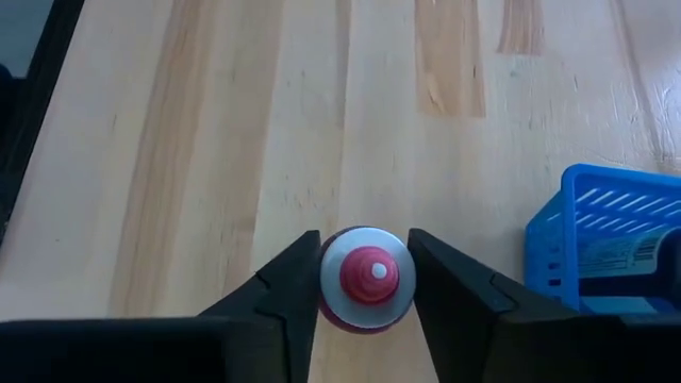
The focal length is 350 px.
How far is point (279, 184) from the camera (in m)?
0.202
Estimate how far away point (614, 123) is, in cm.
21.3
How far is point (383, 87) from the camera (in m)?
0.220
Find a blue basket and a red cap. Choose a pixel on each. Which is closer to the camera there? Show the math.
Blue basket: at (613, 202), depth ≈ 15.9 cm
Red cap: at (369, 271), depth ≈ 9.0 cm
Depths: 9.0 < 15.9
Closer: red cap
